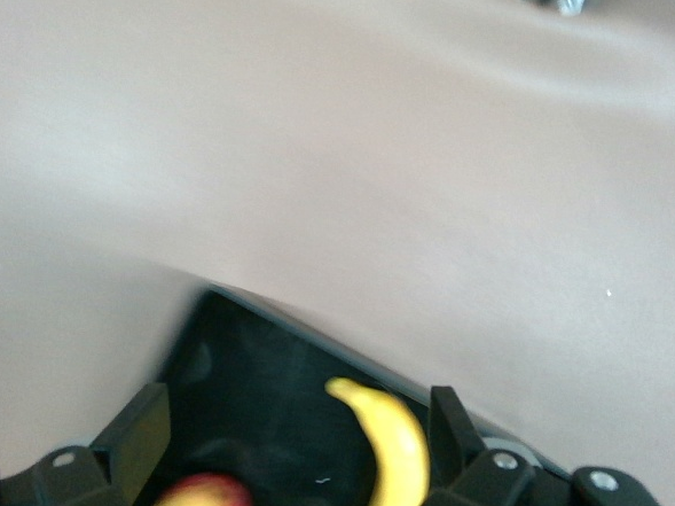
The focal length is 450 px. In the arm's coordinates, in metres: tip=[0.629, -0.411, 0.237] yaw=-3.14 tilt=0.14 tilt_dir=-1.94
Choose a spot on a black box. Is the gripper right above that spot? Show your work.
Black box: pixel (254, 374)
Going straight down, the gripper lands at: (302, 323)
Offset right in the picture ≈ -0.043 m
Offset up in the picture ≈ -0.045 m
Picture right, in the arm's axes = (cos(yaw), sin(yaw)) = (cos(-3.14), sin(-3.14)) = (-1.000, -0.002)
Picture up, in the arm's axes = (-sin(yaw), cos(yaw)) = (0.002, -1.000)
Move = offset right * picture right + offset up * picture up = -0.043 * (-1.000, -0.002) + (-0.045) * (0.002, -1.000) = (0.043, 0.045) m
Goal = tip + move = (0.629, -0.411) + (0.043, 0.045) = (0.672, -0.366) m
Length of the move = sqrt(0.043^2 + 0.045^2) = 0.062 m
Lined up (within 0.02 m)? 0.062 >= 0.02, so no
